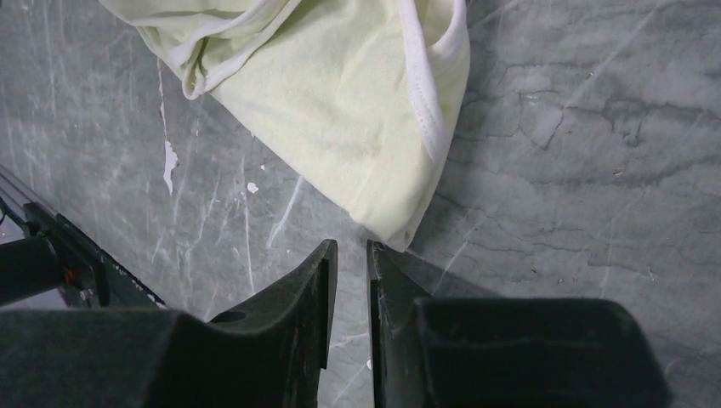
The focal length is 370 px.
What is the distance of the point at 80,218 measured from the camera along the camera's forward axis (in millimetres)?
372

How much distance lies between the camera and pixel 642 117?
92 millimetres

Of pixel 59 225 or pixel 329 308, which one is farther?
pixel 59 225

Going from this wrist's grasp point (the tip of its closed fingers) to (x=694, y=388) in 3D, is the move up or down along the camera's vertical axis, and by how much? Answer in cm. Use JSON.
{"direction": "down", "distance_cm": 3.2}

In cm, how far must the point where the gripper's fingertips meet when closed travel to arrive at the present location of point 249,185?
7.5

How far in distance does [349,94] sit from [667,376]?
0.13m

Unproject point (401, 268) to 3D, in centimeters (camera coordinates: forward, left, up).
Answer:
(14.8, -1.4, -2.6)

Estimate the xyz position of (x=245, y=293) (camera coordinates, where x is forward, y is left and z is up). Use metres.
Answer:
(0.222, 0.074, -0.055)

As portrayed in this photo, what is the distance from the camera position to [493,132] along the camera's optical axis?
11.4 cm

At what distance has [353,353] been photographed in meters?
0.18

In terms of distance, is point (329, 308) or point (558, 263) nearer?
point (558, 263)

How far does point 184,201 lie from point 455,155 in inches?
7.35

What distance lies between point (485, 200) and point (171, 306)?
27.3 centimetres

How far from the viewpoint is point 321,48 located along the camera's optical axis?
13.5cm

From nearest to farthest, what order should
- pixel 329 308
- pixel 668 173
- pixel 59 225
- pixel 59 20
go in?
1. pixel 668 173
2. pixel 329 308
3. pixel 59 20
4. pixel 59 225

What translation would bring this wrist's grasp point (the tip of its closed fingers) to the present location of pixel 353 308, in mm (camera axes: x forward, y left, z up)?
(21, 1, -30)

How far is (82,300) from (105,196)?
16.0 centimetres

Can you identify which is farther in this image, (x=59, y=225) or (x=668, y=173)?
(x=59, y=225)

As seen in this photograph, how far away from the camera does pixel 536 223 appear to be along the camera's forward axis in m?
0.11

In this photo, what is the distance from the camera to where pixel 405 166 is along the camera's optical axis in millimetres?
118

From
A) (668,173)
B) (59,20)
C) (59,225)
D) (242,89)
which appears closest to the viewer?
(668,173)

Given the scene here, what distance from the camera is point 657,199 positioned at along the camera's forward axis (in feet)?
0.31

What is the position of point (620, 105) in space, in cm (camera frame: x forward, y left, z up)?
(9.4, -6.5, 2.5)

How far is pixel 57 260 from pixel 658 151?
1.667 feet

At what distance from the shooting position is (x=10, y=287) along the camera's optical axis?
36.0cm

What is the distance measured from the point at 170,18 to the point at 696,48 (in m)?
0.19

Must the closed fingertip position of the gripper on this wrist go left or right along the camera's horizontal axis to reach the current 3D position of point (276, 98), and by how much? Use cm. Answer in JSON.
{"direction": "left", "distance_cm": 3.1}
